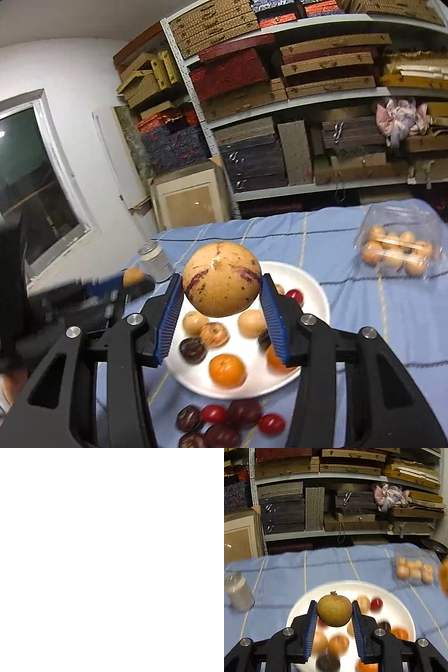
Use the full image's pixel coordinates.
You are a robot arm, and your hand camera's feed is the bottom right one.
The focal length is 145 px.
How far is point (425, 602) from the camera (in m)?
0.343
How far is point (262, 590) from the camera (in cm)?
37.6
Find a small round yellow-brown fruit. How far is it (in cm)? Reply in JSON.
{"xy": [334, 613], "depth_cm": 10.7}
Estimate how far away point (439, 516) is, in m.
1.219
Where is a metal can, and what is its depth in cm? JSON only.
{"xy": [238, 594], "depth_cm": 27.7}
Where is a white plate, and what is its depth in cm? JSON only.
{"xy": [403, 612], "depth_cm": 28.6}
